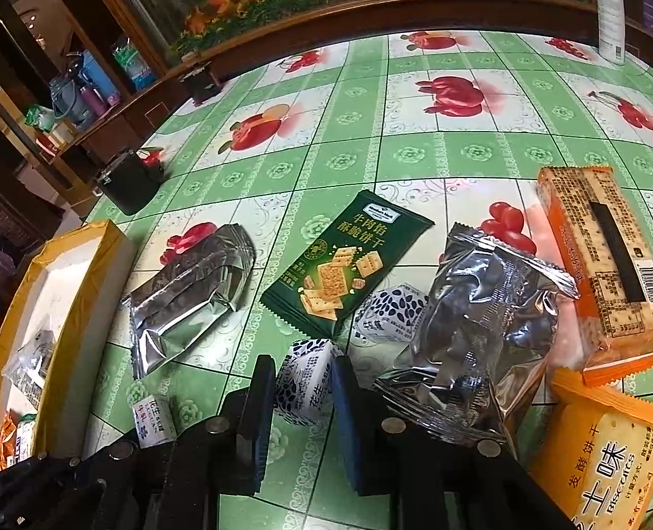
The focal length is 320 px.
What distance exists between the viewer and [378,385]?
111 millimetres

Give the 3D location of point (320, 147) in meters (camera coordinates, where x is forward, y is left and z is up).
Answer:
(0.254, 0.004, 0.098)

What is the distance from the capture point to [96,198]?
1.664m

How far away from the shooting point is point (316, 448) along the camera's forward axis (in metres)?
0.124

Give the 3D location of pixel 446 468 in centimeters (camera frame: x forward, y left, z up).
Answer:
(6.4, -3.2, -5.1)

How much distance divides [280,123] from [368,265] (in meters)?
0.221

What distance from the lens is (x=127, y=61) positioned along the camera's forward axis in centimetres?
99.6

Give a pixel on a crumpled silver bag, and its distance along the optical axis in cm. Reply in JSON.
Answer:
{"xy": [473, 333], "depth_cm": 10.8}

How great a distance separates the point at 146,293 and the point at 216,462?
0.151 meters

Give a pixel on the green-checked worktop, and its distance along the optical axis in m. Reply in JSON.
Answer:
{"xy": [406, 153], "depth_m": 0.217}

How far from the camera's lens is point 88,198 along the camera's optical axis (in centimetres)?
169.1

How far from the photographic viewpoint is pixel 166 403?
15.1 cm

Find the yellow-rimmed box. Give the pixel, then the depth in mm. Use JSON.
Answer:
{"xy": [61, 255], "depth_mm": 260}

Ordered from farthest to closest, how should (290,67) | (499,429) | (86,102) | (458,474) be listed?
1. (86,102)
2. (290,67)
3. (499,429)
4. (458,474)

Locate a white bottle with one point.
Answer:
[611,10]

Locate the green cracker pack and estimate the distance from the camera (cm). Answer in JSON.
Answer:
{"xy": [347, 260], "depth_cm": 16.6}

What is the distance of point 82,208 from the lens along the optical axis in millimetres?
1769

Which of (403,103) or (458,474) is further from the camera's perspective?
(403,103)

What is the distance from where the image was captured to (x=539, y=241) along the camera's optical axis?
14.6cm

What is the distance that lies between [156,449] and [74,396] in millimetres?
166

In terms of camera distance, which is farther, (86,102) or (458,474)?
(86,102)

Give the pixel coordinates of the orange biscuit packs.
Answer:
[603,468]

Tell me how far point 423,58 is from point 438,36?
0.298 ft
